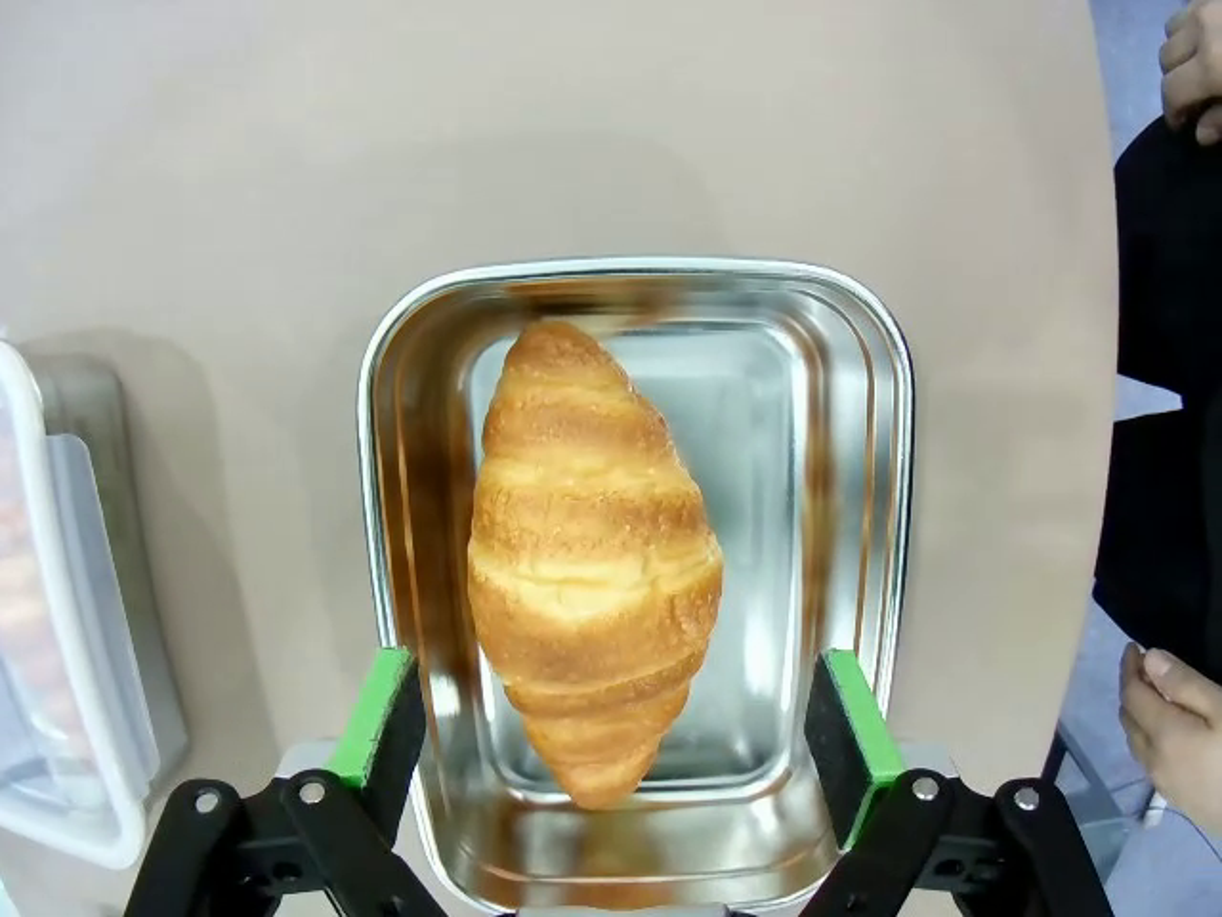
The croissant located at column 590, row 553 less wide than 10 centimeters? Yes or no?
yes
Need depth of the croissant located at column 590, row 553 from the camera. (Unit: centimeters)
16.2 centimeters
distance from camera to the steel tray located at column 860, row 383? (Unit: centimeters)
16.8 centimeters
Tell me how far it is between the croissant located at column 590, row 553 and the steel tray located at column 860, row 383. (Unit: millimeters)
80 millimeters
